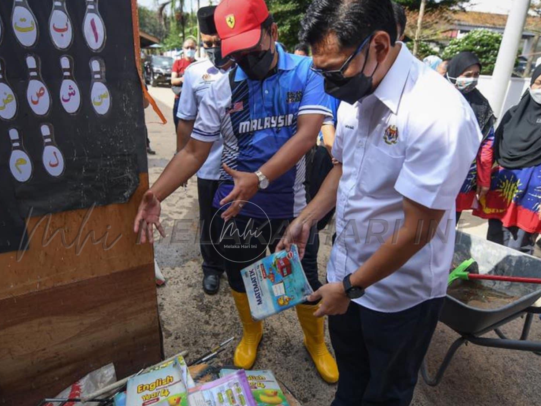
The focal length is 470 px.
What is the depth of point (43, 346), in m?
1.730
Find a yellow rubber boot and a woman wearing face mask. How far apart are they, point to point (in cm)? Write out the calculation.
Yellow rubber boot: at (316, 342), depth ≈ 214.8 cm
Woman wearing face mask: at (533, 161), depth ≈ 275.2 cm
Gap in the image plane ≈ 164.0 cm
Depth gap = 275.2 - 214.8 = 60.4 cm
Distance = sqrt(gap in the image plane^2 + depth gap^2) = sqrt(164.0^2 + 60.4^2) = 174.8 cm
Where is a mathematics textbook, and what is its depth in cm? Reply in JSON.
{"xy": [275, 283], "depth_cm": 165.3}
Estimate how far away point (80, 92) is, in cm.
149.0
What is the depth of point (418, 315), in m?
1.395
